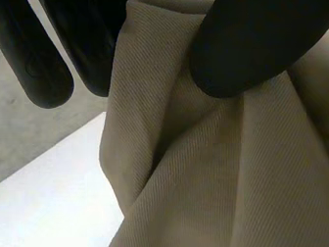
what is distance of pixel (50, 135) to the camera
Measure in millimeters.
636 mm

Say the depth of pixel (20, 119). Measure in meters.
0.611 m

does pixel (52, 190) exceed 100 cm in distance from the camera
no

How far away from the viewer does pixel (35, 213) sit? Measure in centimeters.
46.1 cm

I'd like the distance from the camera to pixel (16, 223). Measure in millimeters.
464 mm

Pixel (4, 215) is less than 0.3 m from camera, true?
no

